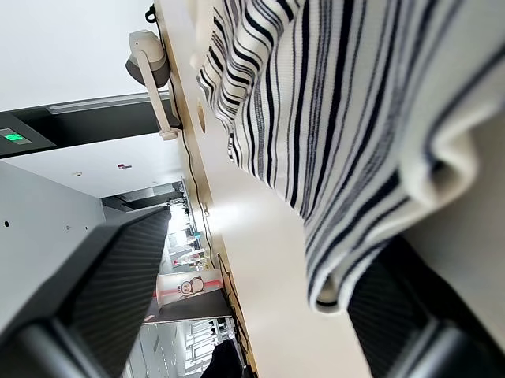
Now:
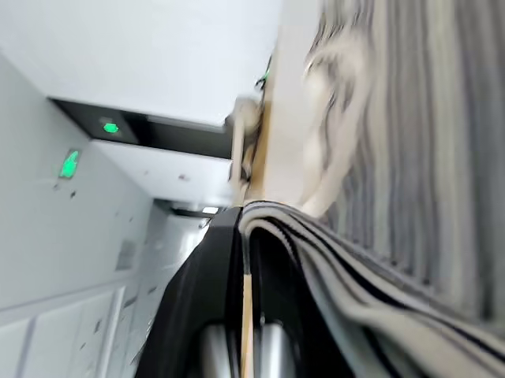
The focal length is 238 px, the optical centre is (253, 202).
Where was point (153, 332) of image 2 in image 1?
on the gripper
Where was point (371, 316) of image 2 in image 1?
moved
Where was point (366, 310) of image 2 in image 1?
moved
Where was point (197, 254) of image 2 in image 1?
on the gripper
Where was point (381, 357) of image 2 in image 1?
on the gripper
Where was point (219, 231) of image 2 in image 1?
on the gripper
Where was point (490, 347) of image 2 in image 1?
on the gripper
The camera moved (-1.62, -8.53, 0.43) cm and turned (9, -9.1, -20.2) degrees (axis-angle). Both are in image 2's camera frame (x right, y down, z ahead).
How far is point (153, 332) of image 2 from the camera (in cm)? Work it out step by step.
Match in image 1: it moves with the camera, so can't triangulate
Estimated depth: about 5.7 cm
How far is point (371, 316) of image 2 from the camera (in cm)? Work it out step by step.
Match in image 1: it moved, so can't triangulate
Estimated depth: about 6.7 cm
